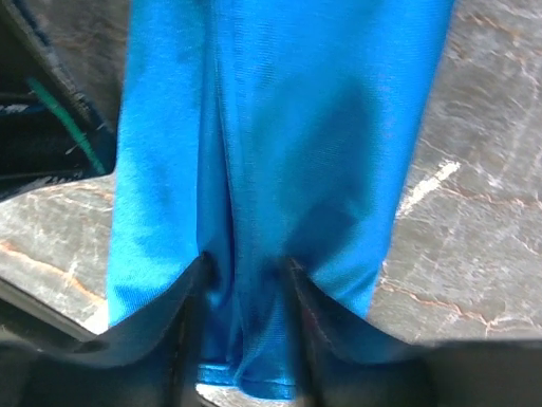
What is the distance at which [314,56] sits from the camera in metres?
0.121

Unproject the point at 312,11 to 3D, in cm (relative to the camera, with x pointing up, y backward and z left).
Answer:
(5.4, -11.6, -1.1)

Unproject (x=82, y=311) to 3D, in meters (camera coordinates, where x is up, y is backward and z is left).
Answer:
(-0.045, -0.166, 0.078)

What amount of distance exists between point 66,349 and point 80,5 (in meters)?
0.143

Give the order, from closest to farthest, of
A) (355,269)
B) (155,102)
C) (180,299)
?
1. (180,299)
2. (155,102)
3. (355,269)

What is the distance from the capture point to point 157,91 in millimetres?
124

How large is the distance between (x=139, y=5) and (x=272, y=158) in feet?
0.191

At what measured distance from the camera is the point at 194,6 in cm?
11.5

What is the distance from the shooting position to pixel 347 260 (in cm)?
14.4

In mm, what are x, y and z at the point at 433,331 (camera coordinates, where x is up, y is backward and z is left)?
(-54, -176, -68)

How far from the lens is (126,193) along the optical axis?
139 mm

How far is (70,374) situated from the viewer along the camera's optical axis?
0.037 meters

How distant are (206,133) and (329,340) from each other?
7.8 centimetres

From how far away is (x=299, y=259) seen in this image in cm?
14.2

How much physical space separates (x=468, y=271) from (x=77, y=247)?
0.150 m

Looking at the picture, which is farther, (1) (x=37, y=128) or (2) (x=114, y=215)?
(2) (x=114, y=215)

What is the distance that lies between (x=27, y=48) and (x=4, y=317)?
132mm

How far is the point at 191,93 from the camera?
12.5 centimetres

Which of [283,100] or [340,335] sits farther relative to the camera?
[283,100]

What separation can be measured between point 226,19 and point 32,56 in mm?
52

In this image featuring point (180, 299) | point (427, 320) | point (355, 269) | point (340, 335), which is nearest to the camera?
point (340, 335)

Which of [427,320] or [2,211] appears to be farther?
[427,320]

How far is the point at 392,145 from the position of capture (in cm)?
13.1
